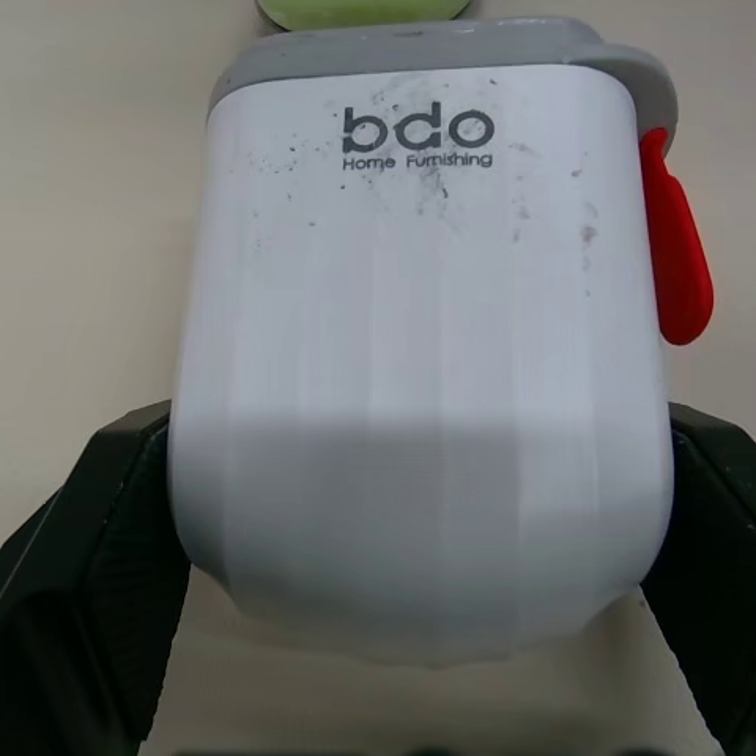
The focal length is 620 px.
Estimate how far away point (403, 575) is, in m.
0.066
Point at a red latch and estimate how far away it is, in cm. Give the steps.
Location: (676, 252)
Opposite edges: (664, 129), (691, 341)
Apparent size = sqrt((691 - 664)^2 + (341 - 129)^2) = 214 px
Actual size ≈ 3.2 cm
Depth = focal length * actual size / apparent size = 620 * 3.2 / 214 = 9.3 cm
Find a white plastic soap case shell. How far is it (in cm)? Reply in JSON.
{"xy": [427, 347], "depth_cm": 7.0}
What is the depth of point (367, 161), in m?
0.080
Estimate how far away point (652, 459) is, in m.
0.067
